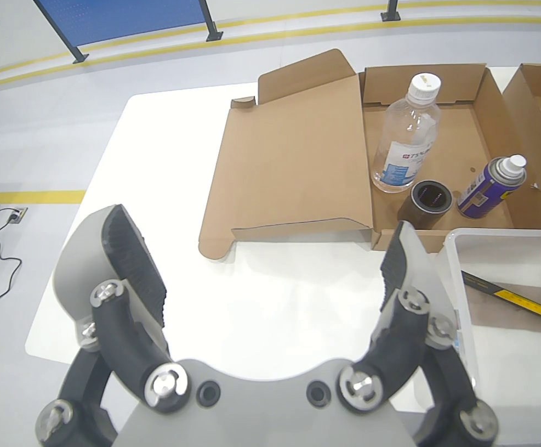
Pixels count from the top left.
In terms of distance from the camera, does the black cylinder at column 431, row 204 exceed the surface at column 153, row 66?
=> no
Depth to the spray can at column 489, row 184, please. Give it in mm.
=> around 318 millimeters
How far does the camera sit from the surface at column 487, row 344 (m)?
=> around 0.319 meters
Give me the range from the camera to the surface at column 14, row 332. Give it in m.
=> around 1.237 meters
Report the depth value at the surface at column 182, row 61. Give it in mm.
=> around 2102 millimeters
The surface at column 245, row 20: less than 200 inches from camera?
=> yes
